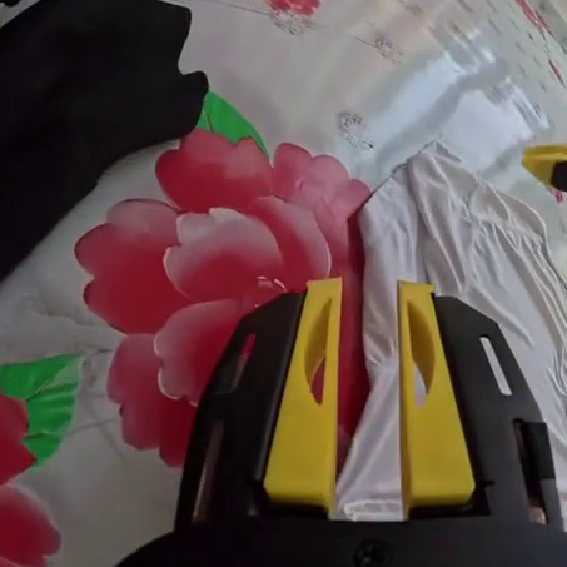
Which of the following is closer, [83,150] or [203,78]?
[83,150]

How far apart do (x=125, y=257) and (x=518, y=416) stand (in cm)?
15.4

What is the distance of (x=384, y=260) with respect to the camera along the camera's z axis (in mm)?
208

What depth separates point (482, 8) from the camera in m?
0.481

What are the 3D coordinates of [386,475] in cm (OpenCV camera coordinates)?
(5.2, 10.8, 17.4)

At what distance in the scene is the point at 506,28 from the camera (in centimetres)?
52.5

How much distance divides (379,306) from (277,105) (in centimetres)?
13.7

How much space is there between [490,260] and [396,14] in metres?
0.289

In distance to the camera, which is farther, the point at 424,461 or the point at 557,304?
the point at 557,304

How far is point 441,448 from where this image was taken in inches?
2.45

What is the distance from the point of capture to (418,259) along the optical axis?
8.87 inches

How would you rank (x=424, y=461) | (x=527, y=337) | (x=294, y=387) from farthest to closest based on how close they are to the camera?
1. (x=527, y=337)
2. (x=294, y=387)
3. (x=424, y=461)

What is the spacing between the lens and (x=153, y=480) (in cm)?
13.2

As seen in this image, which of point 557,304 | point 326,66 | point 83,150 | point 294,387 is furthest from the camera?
point 557,304

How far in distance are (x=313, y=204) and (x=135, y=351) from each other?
0.396 ft

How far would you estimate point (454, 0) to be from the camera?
1.363ft

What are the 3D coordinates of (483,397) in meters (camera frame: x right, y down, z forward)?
(0.045, 0.027, 0.070)

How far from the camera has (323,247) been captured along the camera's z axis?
0.639 ft

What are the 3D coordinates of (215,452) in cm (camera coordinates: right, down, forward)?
(-1.6, 3.6, 7.2)

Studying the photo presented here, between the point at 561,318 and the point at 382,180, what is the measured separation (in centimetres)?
28.7

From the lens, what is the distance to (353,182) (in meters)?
0.217

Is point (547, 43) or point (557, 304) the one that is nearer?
point (557, 304)

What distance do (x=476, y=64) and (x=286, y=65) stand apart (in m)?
0.331
